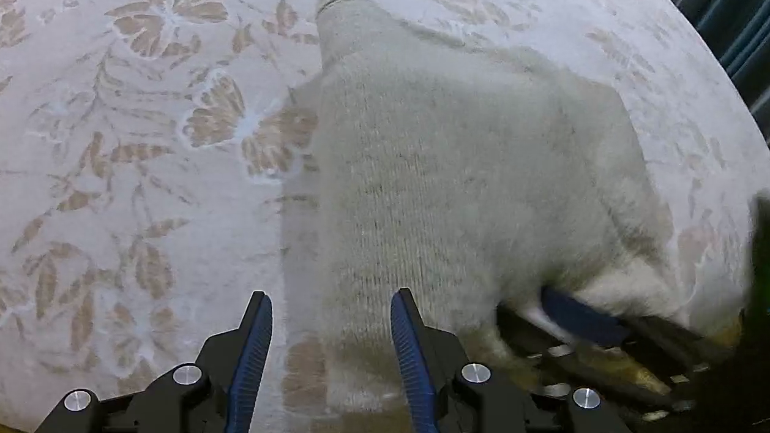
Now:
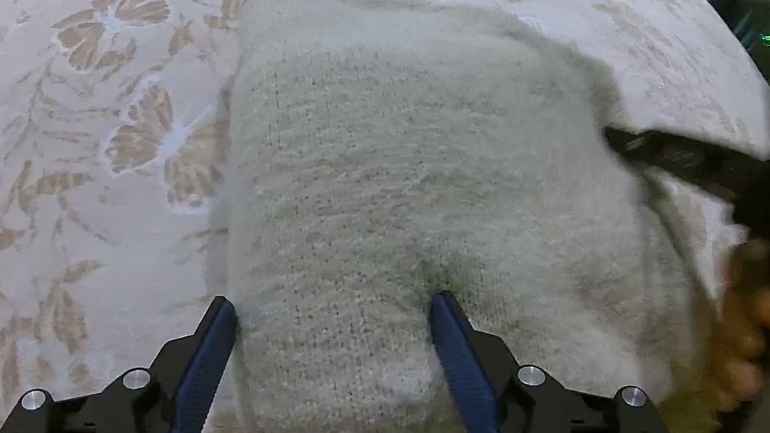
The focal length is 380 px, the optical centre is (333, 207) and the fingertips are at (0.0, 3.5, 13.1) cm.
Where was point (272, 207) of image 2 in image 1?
[362, 185]
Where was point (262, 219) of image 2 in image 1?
[354, 192]
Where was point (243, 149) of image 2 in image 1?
[338, 140]
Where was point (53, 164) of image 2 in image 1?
[127, 136]
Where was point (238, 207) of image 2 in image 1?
[335, 183]
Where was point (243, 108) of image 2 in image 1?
[335, 108]
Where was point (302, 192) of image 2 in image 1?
[385, 176]
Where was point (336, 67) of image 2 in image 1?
[407, 85]
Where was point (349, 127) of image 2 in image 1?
[418, 134]
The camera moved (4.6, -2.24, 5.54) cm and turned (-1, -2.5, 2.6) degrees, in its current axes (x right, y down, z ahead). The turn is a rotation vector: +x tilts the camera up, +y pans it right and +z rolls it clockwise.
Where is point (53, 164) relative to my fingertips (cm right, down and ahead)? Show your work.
Match in image 1: (127, 136)
Lens distortion: too large to triangulate
Depth by eye ≈ 21.4 cm
Right of the camera ≈ -19.9 cm
Down from the camera ≈ -3.1 cm
Offset = (right, down, depth) - fingertips = (-19.9, -3.1, 21.4) - (0.0, 3.5, 13.1) = (-19.9, -6.6, 8.3) cm
If I closed now, would that point be between the fingertips? no
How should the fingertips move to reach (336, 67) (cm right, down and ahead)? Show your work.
Match in image 1: (407, 85)
Lens distortion: small
Without the rotation = (407, 85) rotated by (1, 2.5, -2.6) degrees = (419, 73)
Shift in x = 419 - 336 = 83 px
Pixels from centre = 419 - 333 = 86 px
Depth = (focal length · move right - pixels from centre · move ahead) / shift = (380 · 4.6 - 86 · 5.54) / 83 = (1748 - 476.44) / 83 = 1271.56 / 83 = 15.3 cm
Right of the camera ≈ 0.1 cm
Down from the camera ≈ -6.0 cm
Offset = (right, down, depth) - fingertips = (0.1, -6.0, 15.3) - (0.0, 3.5, 13.1) = (0.1, -9.5, 2.2) cm
If I closed now, would that point be between the fingertips? no
